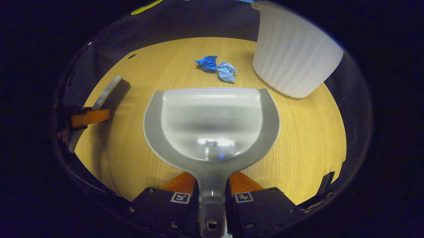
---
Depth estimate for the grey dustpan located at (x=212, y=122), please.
6.4 inches from the camera.
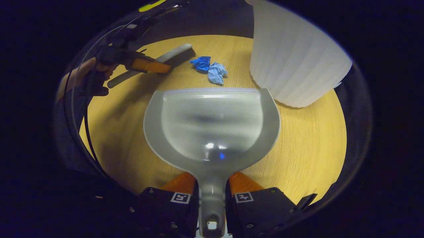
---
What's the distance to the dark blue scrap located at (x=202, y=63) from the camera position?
7.9 inches.
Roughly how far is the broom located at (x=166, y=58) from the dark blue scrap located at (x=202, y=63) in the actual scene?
It comes to 3.6 inches.
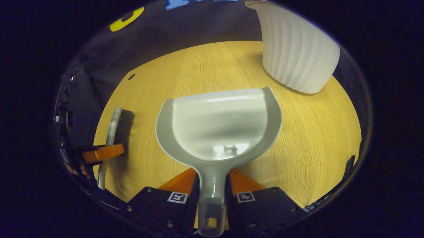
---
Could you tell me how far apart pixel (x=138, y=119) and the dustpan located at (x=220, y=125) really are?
Somewhere around 9.2 inches.
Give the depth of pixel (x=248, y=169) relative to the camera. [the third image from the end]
Somewhere near 5.3 inches.
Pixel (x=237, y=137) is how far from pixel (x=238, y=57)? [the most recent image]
Looks like 11.8 inches.
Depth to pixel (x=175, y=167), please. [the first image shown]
That's 4.4 inches.
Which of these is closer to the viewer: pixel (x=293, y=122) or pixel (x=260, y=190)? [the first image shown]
It looks like pixel (x=260, y=190) is nearer.
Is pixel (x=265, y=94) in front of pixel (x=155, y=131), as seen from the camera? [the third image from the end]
no
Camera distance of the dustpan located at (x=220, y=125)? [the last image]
About 6.8 inches from the camera.
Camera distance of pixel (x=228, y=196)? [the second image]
I'd say 2.9 inches.
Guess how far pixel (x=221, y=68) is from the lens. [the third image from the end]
Depth: 7.8 inches.
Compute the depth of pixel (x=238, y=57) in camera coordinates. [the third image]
It's 11.2 inches away.
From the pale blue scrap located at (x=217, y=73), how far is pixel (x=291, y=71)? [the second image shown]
I get 5.4 inches.
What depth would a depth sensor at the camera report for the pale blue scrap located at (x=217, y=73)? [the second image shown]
Somewhere near 7.5 inches.
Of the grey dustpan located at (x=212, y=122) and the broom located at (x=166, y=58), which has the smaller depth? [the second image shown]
The grey dustpan, I think.
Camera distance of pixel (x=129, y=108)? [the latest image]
Roughly 10.8 inches from the viewpoint.
